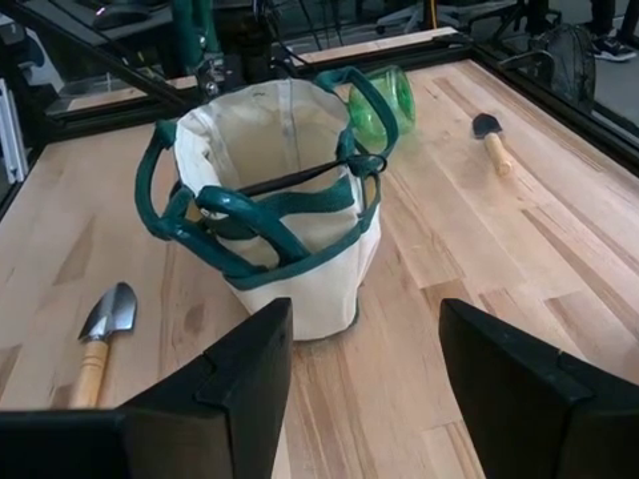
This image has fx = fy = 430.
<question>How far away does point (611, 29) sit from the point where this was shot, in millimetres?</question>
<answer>2912</answer>
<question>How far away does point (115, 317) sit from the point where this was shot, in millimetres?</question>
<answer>394</answer>
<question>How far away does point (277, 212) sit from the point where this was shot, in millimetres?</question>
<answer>258</answer>
